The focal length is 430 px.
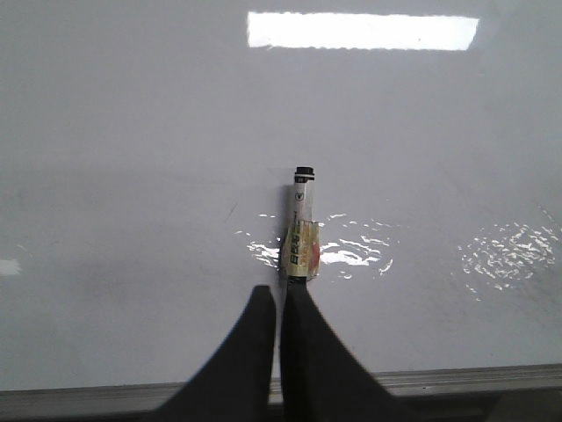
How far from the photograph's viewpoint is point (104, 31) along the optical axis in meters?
0.324

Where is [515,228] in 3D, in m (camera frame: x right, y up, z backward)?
(0.198, -0.029, -0.370)

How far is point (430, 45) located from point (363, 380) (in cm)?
34.7

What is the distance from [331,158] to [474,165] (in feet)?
0.404

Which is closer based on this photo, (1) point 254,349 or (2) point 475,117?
(1) point 254,349

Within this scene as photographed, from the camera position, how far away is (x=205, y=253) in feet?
1.072

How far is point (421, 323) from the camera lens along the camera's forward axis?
0.351 metres

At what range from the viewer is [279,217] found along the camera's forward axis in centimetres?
33.7

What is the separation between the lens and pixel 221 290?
327mm

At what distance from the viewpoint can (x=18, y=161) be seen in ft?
1.020

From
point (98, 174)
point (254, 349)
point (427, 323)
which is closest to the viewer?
point (254, 349)

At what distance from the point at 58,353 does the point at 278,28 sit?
291 mm

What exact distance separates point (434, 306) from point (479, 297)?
0.040 metres

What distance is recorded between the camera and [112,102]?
1.059 feet

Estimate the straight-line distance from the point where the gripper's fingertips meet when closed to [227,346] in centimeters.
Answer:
3.6

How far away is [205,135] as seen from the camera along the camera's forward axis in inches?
13.07

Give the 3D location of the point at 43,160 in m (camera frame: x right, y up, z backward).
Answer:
(-0.171, 0.024, -0.313)

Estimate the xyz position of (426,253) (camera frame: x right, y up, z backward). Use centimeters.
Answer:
(11.8, -4.9, -35.5)

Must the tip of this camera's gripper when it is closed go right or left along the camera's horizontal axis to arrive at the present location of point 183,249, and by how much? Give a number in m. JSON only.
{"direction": "left", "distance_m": 0.073}

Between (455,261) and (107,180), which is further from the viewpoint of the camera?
(455,261)

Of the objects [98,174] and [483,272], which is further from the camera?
[483,272]

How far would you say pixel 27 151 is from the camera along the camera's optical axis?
312 millimetres

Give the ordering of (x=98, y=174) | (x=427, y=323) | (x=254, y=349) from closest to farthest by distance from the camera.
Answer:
(x=254, y=349)
(x=98, y=174)
(x=427, y=323)

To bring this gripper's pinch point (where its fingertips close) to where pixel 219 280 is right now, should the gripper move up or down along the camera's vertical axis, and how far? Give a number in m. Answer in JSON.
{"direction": "down", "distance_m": 0.033}

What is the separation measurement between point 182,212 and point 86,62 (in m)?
0.130

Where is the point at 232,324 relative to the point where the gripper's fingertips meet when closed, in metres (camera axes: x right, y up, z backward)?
(-0.037, -0.066, -0.210)

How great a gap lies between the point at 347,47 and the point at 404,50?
49mm
